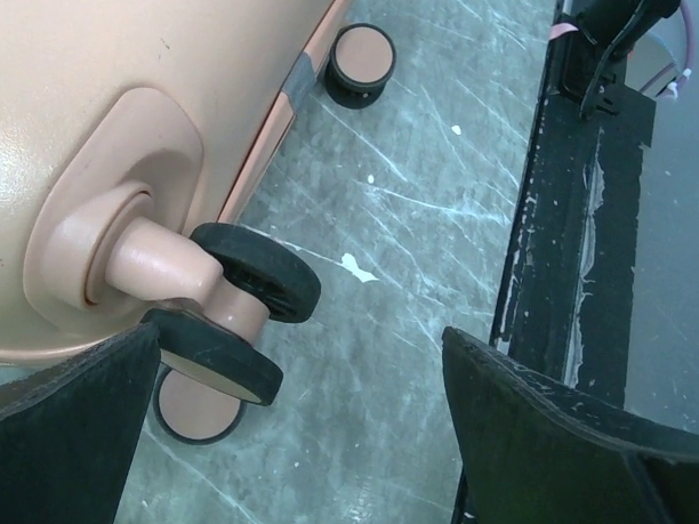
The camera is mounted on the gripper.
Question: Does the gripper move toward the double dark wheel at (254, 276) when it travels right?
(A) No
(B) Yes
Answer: (A)

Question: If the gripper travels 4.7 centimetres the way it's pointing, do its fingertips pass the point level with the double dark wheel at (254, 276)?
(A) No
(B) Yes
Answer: (B)

